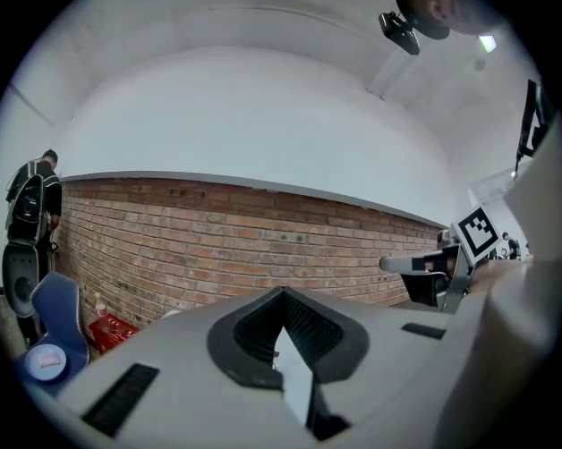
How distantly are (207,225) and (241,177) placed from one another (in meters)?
0.295

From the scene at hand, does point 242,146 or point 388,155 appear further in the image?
point 388,155

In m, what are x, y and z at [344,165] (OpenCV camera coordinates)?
(0.337, -0.316, 0.648)

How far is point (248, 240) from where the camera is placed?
2.126 ft

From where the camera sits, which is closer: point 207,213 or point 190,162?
point 190,162

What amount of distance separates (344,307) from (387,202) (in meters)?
0.881

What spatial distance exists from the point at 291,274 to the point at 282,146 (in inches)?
24.97

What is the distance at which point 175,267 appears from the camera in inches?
22.07

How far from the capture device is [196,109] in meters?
0.536

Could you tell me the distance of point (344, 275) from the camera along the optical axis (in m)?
0.717

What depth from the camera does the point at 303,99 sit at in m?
0.667

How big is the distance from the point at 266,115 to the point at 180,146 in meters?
0.464

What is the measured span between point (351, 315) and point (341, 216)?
2.543ft

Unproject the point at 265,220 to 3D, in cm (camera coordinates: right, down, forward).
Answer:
(-7.9, -2.0, 67.6)

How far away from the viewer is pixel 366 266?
0.754 m

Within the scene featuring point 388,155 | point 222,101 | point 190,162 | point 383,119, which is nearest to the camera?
point 190,162

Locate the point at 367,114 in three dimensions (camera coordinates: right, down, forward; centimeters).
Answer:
(68.9, -87.5, 78.2)

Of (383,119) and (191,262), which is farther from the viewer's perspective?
(383,119)

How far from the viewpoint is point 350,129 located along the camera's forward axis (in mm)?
702

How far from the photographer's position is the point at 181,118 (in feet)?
1.689

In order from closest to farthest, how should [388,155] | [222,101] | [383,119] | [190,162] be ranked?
[190,162] → [222,101] → [388,155] → [383,119]

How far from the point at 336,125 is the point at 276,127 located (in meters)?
0.392

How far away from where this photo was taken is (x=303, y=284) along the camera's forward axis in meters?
0.667
